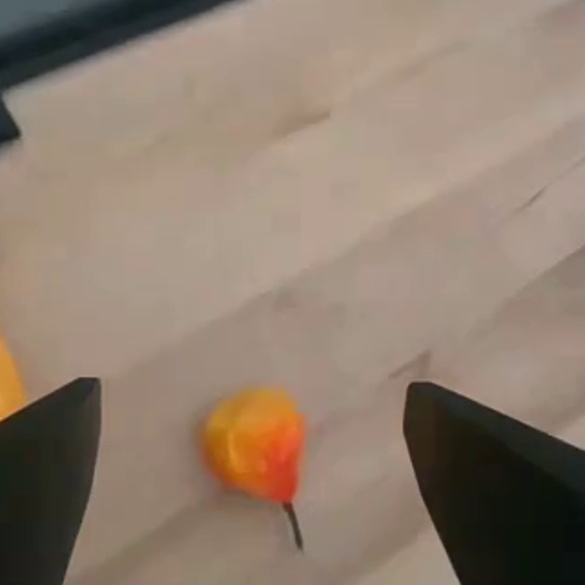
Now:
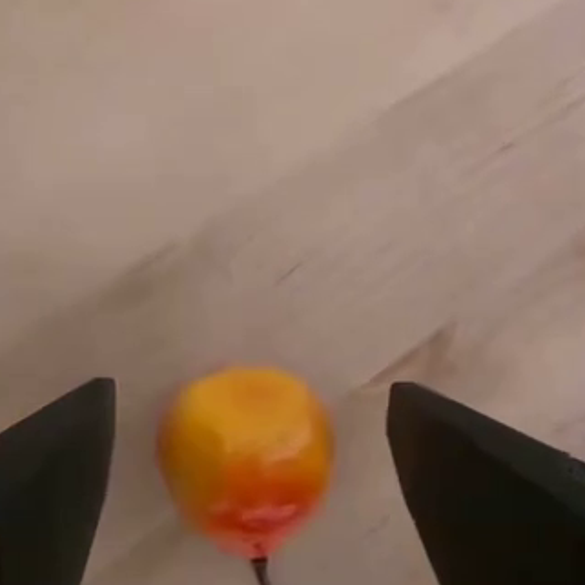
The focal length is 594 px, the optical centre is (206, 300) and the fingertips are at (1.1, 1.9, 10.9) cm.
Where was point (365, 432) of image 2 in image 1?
[380, 413]
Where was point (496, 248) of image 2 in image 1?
[458, 304]
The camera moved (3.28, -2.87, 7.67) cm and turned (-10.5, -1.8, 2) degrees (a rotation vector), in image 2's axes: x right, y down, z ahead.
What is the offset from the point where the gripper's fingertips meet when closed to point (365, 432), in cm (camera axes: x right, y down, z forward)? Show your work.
In image 1: (380, 413)
Lens distortion: small
Corrected for the turn = (380, 413) rotated by (10.5, 1.8, -2) degrees = (399, 297)
Shift in y = 297 − 432 = -135 px
Pixels from centre = 297 − 300 = -3 px
Depth = (focal length × move down − pixels from centre × move ahead) / shift = (594 × (-2.87) − (-3) × 7.67) / (-135) = (-1704.78 − (-23.01)) / (-135) = -1681.77 / (-135) = 12.5 cm
Right of the camera = (x − centre x) × depth / focal length = (365 − 206) × 12.5 / 594 = 3.3 cm
Down from the camera = (y − centre y) × depth / focal length = (432 − 300) × 12.5 / 594 = 2.8 cm
From the fingertips = (right, down, depth) − fingertips = (3.3, 2.8, 12.5) − (1.1, 1.9, 10.9) = (2.2, 0.9, 1.6) cm
Between the fingers? maybe
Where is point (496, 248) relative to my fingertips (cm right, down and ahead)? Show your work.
In image 1: (458, 304)
Lens distortion: small
Corrected for the turn = (458, 304) rotated by (10.5, 1.8, -2) degrees = (483, 184)
Shift in y = 184 − 248 = -64 px
Pixels from centre = 184 − 300 = -116 px
Depth = (focal length × move down − pixels from centre × move ahead) / shift = (594 × (-2.87) − (-116) × 7.67) / (-64) = (-1704.78 − (-889.72)) / (-64) = -815.06 / (-64) = 12.7 cm
Right of the camera = (x − centre x) × depth / focal length = (496 − 206) × 12.7 / 594 = 6.2 cm
Down from the camera = (y − centre y) × depth / focal length = (248 − 300) × 12.7 / 594 = -1.1 cm
From the fingertips = (right, down, depth) − fingertips = (6.2, -1.1, 12.7) − (1.1, 1.9, 10.9) = (5.1, -3.0, 1.8) cm
Between the fingers? no
